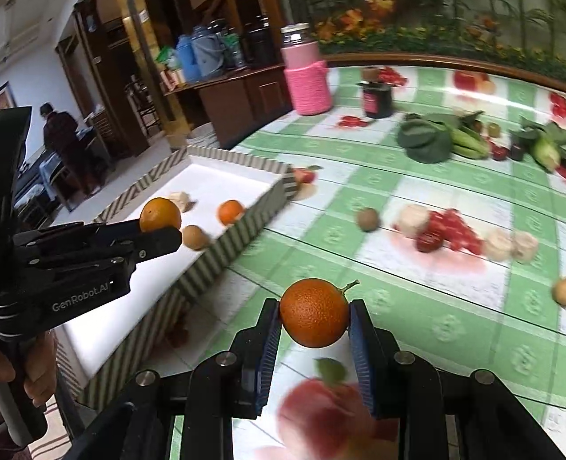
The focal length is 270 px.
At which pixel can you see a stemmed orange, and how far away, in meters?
[314,313], 0.103 meters

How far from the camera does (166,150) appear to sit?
2993mm

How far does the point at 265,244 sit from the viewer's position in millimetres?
273

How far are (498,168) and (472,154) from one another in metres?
0.040

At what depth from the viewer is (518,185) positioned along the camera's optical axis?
0.765 ft

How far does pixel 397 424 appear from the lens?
12.5 centimetres

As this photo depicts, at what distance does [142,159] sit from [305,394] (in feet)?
11.729

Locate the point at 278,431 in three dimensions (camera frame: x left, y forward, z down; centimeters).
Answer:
(0.6, 14.2, 13.0)

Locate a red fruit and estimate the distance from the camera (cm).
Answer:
[430, 242], 20.6 cm

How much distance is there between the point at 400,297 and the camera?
190 mm

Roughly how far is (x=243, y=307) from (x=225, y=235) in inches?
2.63

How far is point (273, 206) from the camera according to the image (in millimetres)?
292

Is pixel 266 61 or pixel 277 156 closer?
pixel 277 156

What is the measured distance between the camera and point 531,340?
0.125 m

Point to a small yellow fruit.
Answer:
(565,291)

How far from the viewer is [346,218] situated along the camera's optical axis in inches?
10.60

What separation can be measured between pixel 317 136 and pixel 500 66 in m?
1.036

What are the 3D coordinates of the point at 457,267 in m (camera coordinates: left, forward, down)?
(-0.144, 0.192, 0.031)

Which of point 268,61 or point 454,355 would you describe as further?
point 268,61

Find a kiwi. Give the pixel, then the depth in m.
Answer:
(368,218), 0.239 m

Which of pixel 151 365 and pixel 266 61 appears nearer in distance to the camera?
pixel 151 365
